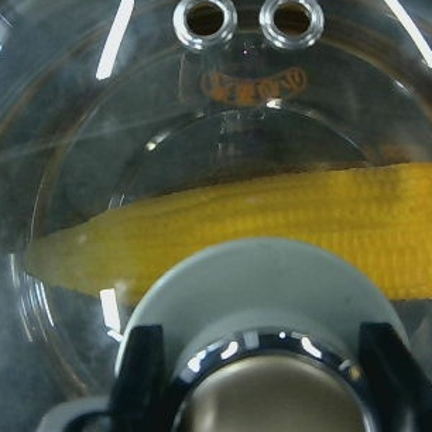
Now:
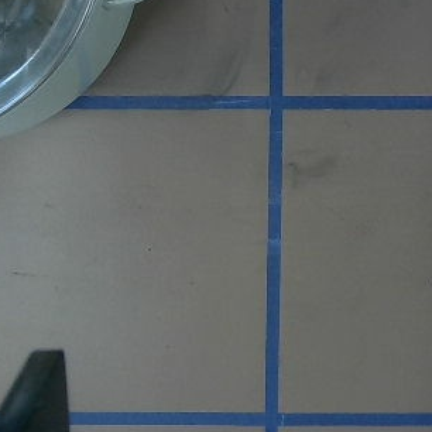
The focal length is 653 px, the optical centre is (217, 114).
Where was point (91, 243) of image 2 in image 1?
out of view
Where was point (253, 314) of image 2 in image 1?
out of view
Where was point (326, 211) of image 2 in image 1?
out of view
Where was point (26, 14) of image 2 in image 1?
hidden
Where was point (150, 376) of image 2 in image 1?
out of view
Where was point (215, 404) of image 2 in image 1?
out of view
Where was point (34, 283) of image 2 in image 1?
out of view
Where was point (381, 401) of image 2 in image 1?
out of view
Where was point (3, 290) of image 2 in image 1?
out of view
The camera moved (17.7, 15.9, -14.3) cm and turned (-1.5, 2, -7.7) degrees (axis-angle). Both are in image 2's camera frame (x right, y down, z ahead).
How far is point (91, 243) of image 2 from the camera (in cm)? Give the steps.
In image 1: out of view, so can't triangulate
Depth: about 48.2 cm
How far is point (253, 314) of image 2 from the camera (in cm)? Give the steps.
In image 1: out of view, so can't triangulate
Depth: about 48.4 cm
